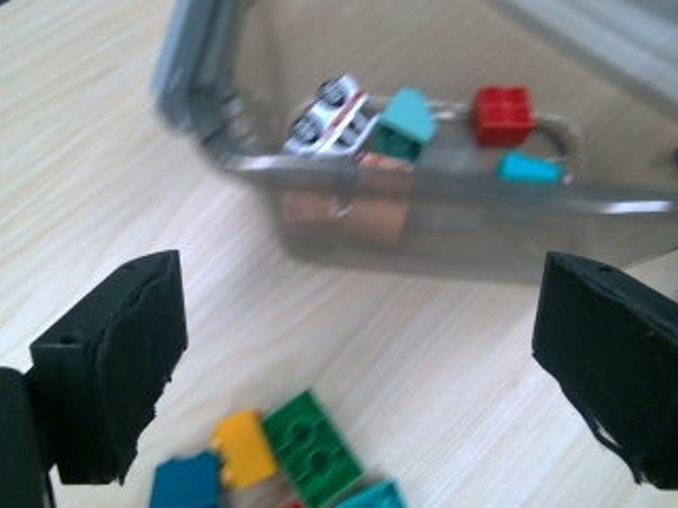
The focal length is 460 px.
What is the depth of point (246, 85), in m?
0.202
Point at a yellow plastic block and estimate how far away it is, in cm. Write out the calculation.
Pixel: (240, 445)
Edges: (229, 417), (252, 483)
Apparent size = sqrt((252 - 229)**2 + (483 - 417)**2) = 70 px
Physical size ~ 3.1 cm
Depth = focal length * physical size / apparent size = 460 * 3.1 / 70 = 20.4 cm
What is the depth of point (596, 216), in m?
0.151
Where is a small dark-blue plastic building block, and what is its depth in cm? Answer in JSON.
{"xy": [187, 477], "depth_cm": 21.6}
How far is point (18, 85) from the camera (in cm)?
32.9
